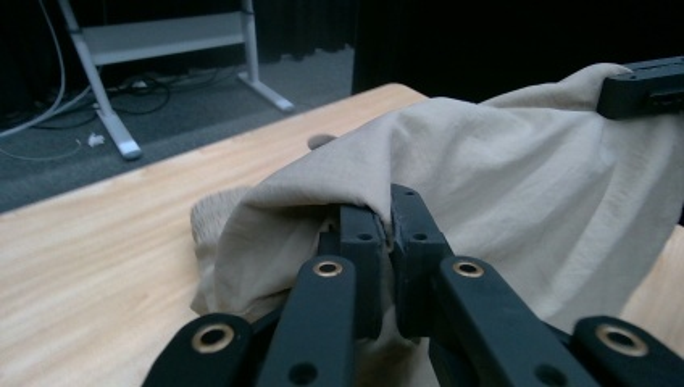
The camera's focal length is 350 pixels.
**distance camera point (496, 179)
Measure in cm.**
13.1

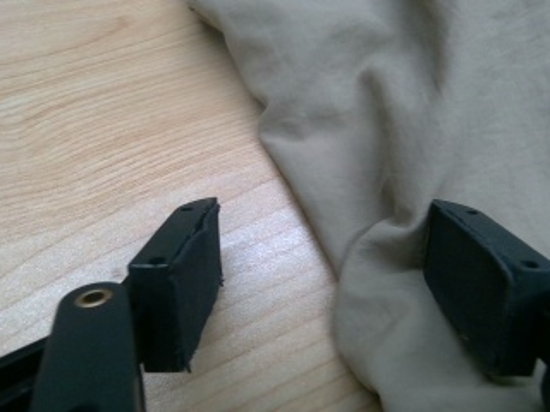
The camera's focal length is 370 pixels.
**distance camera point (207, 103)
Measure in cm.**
14.1

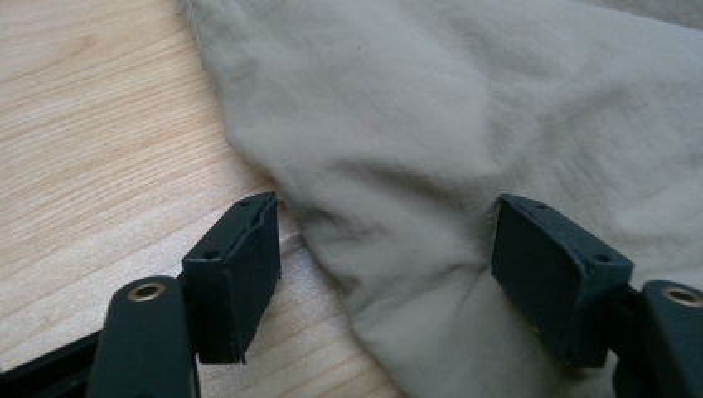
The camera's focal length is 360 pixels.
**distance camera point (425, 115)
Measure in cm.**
10.6

